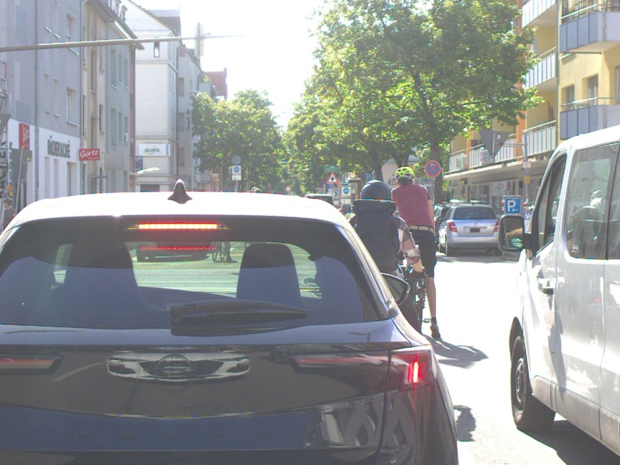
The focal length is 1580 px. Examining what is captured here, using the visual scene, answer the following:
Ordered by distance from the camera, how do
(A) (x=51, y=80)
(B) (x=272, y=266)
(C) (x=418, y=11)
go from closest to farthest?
(B) (x=272, y=266) → (A) (x=51, y=80) → (C) (x=418, y=11)

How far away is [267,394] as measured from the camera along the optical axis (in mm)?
4479

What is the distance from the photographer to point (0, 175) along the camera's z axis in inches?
1835

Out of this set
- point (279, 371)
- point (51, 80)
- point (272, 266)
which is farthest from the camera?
point (51, 80)

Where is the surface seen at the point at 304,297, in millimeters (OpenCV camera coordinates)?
(-16, 197, 4793)

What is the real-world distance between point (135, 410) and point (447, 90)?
51.2 metres

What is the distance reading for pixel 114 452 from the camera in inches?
178

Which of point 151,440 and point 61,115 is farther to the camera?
point 61,115

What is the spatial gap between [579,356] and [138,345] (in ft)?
15.1

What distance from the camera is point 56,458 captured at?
461 cm

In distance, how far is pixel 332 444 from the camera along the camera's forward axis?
14.9 feet

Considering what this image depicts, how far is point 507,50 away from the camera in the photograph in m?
53.6

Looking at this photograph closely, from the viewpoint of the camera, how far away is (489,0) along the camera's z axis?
173 ft

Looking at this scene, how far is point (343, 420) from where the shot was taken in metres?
4.62

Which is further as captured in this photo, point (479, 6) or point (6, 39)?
point (479, 6)

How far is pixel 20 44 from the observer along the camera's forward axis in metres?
46.7

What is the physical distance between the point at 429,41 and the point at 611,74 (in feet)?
20.4

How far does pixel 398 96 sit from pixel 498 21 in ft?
16.1

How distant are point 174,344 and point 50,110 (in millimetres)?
47887

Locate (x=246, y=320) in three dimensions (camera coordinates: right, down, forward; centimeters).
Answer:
(-19, 26, 465)

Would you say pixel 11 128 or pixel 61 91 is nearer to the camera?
pixel 11 128

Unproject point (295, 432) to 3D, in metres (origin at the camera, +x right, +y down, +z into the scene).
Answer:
(-0.04, 0.58, 4.60)

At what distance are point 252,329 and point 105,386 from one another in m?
0.46
